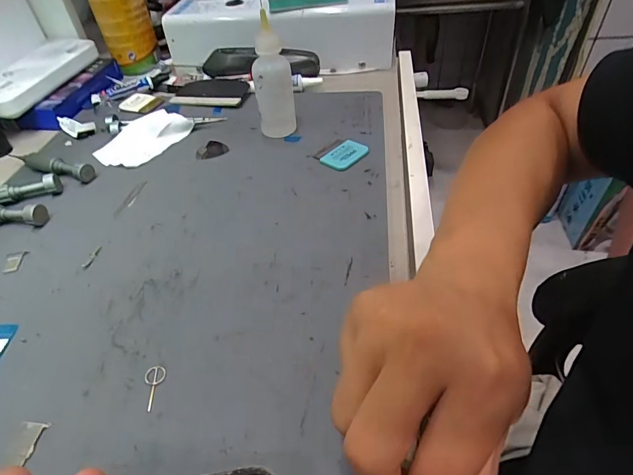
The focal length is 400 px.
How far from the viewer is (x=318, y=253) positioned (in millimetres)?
271

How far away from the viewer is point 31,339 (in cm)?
23.5

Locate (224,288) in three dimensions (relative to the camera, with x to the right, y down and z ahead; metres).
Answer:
(-0.060, 0.033, 0.253)

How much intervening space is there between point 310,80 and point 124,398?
1.211 ft

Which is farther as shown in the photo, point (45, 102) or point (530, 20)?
point (530, 20)

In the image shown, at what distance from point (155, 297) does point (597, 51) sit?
1308mm

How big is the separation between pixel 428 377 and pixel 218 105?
1.276 feet

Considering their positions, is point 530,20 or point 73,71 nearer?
point 73,71

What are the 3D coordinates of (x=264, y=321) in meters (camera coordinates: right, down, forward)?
(-0.031, 0.050, 0.236)

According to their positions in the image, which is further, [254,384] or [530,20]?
[530,20]

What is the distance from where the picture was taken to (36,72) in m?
0.447

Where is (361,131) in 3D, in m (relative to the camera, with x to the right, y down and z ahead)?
(0.042, -0.100, 0.381)

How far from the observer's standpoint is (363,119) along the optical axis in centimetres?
39.6

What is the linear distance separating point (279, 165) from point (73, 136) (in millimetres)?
247

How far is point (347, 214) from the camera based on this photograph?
0.983 feet

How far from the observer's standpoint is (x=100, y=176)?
363 millimetres

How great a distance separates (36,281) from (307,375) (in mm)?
204

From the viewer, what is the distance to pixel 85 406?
203 mm

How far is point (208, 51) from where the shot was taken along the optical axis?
0.504 metres

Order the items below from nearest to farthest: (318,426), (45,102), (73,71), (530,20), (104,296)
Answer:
(318,426)
(104,296)
(45,102)
(73,71)
(530,20)

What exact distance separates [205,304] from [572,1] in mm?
1447

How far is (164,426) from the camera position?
0.194 m

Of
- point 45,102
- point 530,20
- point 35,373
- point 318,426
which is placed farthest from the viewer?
point 530,20
